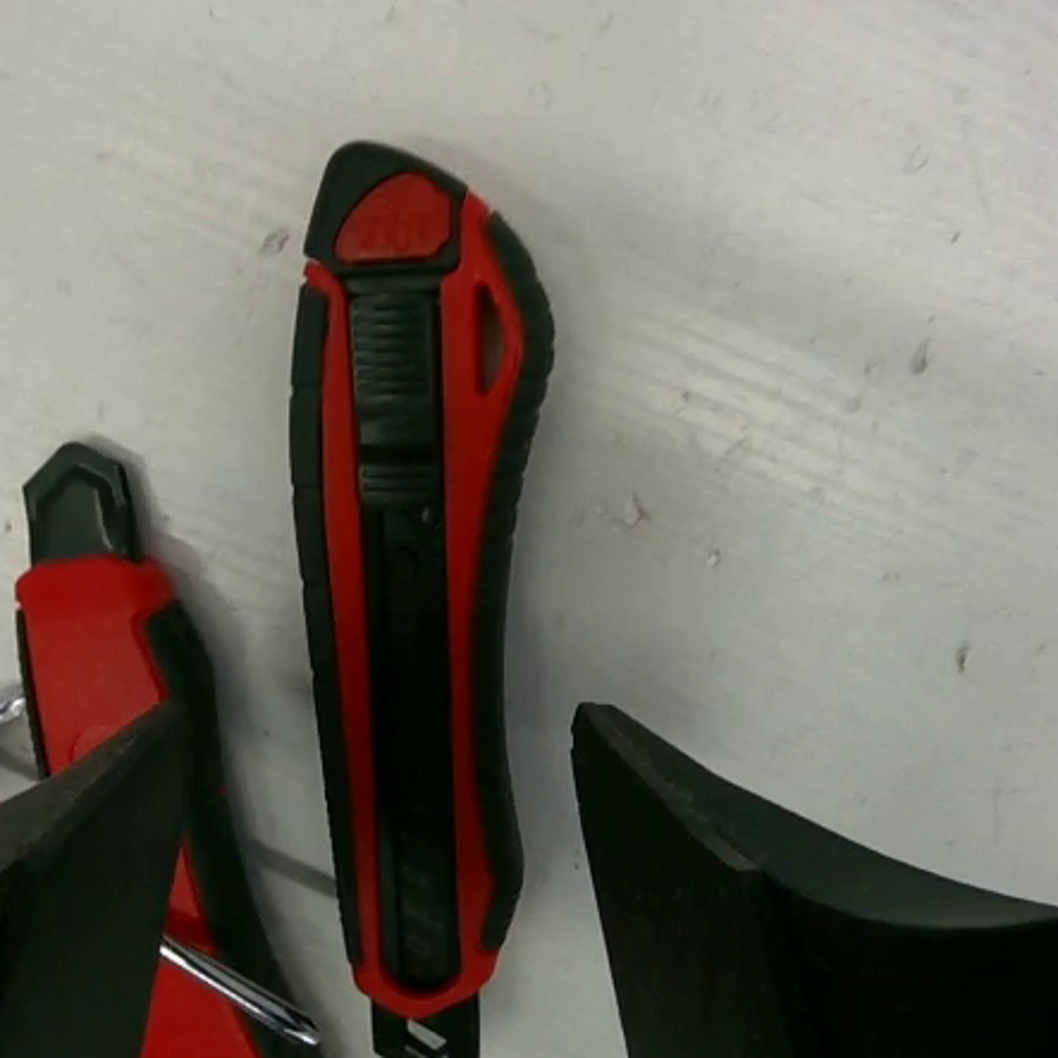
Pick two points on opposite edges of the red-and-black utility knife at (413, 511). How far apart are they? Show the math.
Real span ≈ 15.4 cm
Edge pixels: (382, 1053), (433, 169)
Apparent span = √((433 − 382)² + (1053 − 169)²) = 885 px
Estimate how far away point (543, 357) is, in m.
0.14
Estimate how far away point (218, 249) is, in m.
0.16
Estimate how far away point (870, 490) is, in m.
0.15
